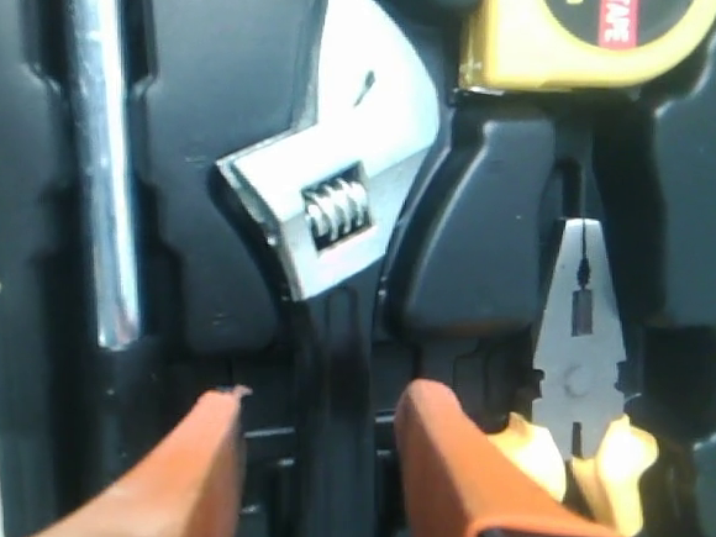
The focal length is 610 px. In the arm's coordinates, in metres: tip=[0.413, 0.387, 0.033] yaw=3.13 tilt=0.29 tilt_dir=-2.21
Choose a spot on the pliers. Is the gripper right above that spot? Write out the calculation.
Pliers: pixel (580, 356)
Going straight down, the gripper lands at: (313, 399)
Offset right in the image: about 0.069 m
Offset up in the image: about 0.006 m
Image right, in the arm's axes = (cos(yaw), sin(yaw)) = (cos(3.13), sin(3.13)) = (-1.000, 0.012)
Image up, in the arm's axes = (-sin(yaw), cos(yaw)) = (-0.012, -1.000)
Move = offset right * image right + offset up * image up = 0.069 * (-1.000, 0.012) + 0.006 * (-0.012, -1.000) = (-0.069, -0.005) m
Target = tip + move = (0.413, 0.387) + (-0.069, -0.005) = (0.344, 0.382) m
Distance to move = sqrt((-0.069)^2 + (-0.005)^2) = 0.069 m
Lined up (within 0.02 m)? 0.069 >= 0.02, so no
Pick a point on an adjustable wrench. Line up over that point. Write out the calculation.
Adjustable wrench: pixel (332, 220)
Going straight down, the gripper lands at: (313, 399)
Offset right in the image: about 0.004 m
Offset up in the image: about 0.040 m
Image right, in the arm's axes = (cos(yaw), sin(yaw)) = (cos(3.13), sin(3.13)) = (-1.000, 0.012)
Image up, in the arm's axes = (-sin(yaw), cos(yaw)) = (-0.012, -1.000)
Move = offset right * image right + offset up * image up = 0.004 * (-1.000, 0.012) + 0.040 * (-0.012, -1.000) = (-0.004, -0.040) m
Target = tip + move = (0.413, 0.387) + (-0.004, -0.040) = (0.409, 0.347) m
Distance to move = sqrt((-0.004)^2 + (-0.040)^2) = 0.040 m
Lined up already (within 0.02 m)? 0.040 >= 0.02, so no
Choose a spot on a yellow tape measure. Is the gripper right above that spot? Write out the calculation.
Yellow tape measure: pixel (567, 42)
Going straight down, the gripper lands at: (313, 399)
Offset right in the image: about 0.054 m
Offset up in the image: about 0.079 m
Image right, in the arm's axes = (cos(yaw), sin(yaw)) = (cos(3.13), sin(3.13)) = (-1.000, 0.012)
Image up, in the arm's axes = (-sin(yaw), cos(yaw)) = (-0.012, -1.000)
Move = offset right * image right + offset up * image up = 0.054 * (-1.000, 0.012) + 0.079 * (-0.012, -1.000) = (-0.055, -0.078) m
Target = tip + move = (0.413, 0.387) + (-0.055, -0.078) = (0.358, 0.309) m
Distance to move = sqrt((-0.055)^2 + (-0.078)^2) = 0.095 m
Lined up (within 0.02 m)? 0.095 >= 0.02, so no
